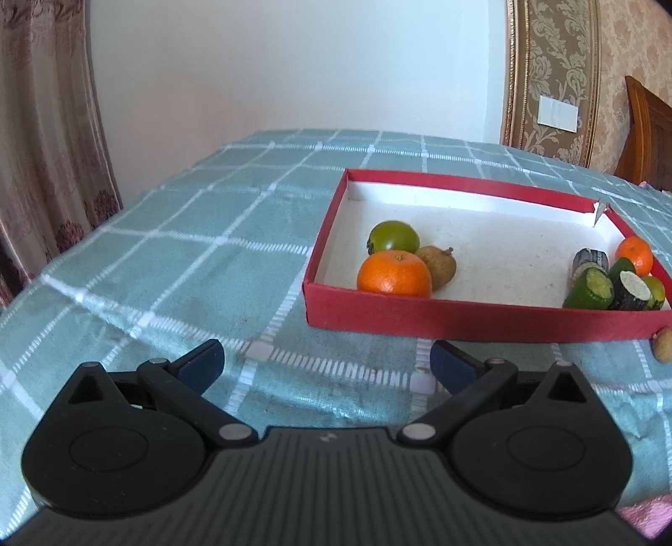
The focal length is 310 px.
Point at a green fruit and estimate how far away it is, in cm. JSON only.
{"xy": [393, 234], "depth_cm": 20.9}
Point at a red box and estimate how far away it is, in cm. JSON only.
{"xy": [514, 209], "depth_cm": 29.2}
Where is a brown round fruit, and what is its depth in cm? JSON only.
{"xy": [442, 266], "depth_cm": 19.2}
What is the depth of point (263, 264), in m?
0.241
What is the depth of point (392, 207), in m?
0.307
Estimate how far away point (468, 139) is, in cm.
82.5
